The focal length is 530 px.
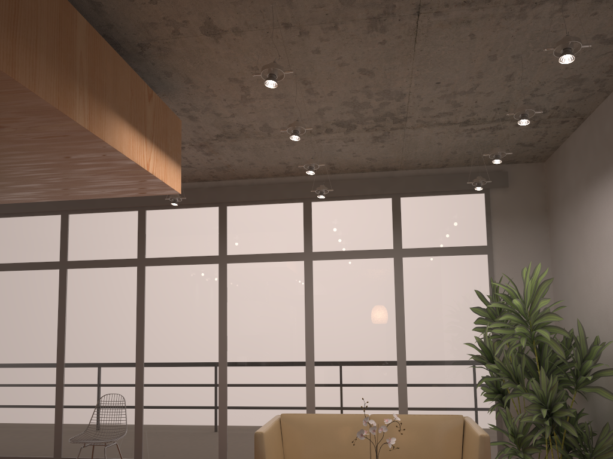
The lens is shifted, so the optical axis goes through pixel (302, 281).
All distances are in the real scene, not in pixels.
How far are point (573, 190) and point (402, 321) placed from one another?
2141 millimetres

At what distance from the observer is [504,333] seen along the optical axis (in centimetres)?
419

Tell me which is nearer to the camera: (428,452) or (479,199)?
(428,452)

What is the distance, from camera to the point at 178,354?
20.4 ft

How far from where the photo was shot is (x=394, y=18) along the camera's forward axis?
10.2 feet

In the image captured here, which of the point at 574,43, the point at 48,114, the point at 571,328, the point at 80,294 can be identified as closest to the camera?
the point at 48,114

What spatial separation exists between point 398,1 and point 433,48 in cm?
59

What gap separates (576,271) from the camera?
4988 millimetres

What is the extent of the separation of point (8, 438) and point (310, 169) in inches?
198

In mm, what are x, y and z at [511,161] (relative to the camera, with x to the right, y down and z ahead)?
(2279, -1307, 5761)

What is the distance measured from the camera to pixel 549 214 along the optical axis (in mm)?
5702

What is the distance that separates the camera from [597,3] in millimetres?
2997

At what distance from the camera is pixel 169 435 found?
614 centimetres

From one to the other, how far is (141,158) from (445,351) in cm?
387

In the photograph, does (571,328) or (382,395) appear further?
(382,395)

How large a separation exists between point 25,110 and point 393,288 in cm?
425

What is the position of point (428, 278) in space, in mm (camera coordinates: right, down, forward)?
(1397, -22, 5875)

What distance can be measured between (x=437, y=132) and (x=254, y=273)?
2564 millimetres

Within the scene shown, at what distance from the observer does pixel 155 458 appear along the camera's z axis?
20.1 feet

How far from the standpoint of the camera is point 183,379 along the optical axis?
20.3 feet

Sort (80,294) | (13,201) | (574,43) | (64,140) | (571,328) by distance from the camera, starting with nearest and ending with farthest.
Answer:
(64,140) < (574,43) < (13,201) < (571,328) < (80,294)

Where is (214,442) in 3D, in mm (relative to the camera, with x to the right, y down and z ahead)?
(-1010, 1856, 6052)
